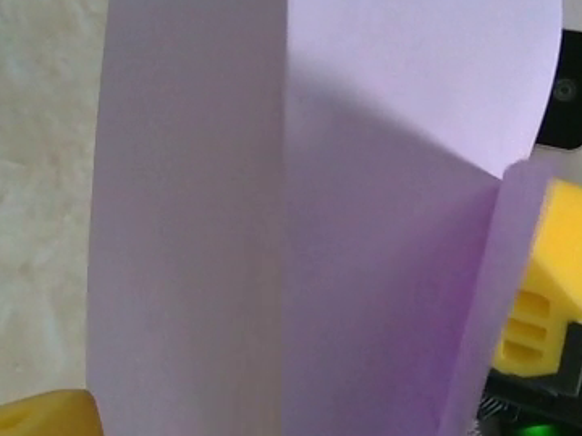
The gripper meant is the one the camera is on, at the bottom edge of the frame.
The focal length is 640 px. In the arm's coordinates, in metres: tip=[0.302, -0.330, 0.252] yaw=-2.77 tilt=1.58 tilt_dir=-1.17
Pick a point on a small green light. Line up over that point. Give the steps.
Small green light: at (532, 435)
Going straight down, the gripper lands: left of the image
Gap right in the image: about 0.172 m
Gap up in the image: about 0.149 m
Image right, in the arm's axes = (cos(yaw), sin(yaw)) = (cos(-2.77), sin(-2.77)) = (-0.932, -0.363)
Image up, in the arm's axes = (-sin(yaw), cos(yaw)) = (0.363, -0.932)
Move = gap right * image right + gap up * image up = 0.172 * (-0.932, -0.363) + 0.149 * (0.363, -0.932) = (-0.106, -0.201) m
Goal = tip + move = (0.302, -0.330) + (-0.106, -0.201) = (0.196, -0.531) m
Length of the move = sqrt((-0.106)^2 + (-0.201)^2) = 0.227 m
Lined up before the move (within 0.02 m)? 0.227 >= 0.02, so no
